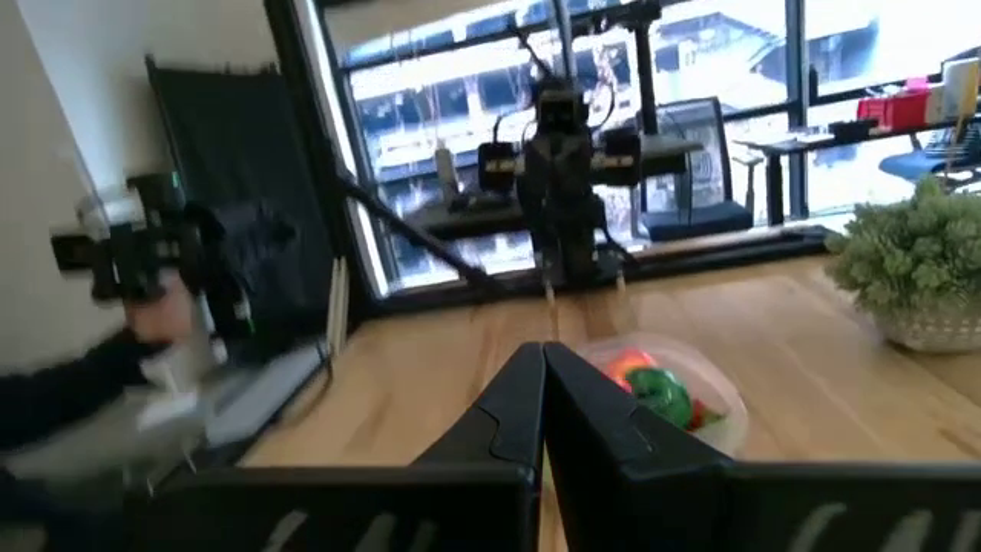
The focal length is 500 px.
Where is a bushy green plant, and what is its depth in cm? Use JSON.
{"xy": [908, 247], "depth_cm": 42.2}
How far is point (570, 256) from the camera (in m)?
0.77
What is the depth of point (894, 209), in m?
0.44
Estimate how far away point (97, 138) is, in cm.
251.4
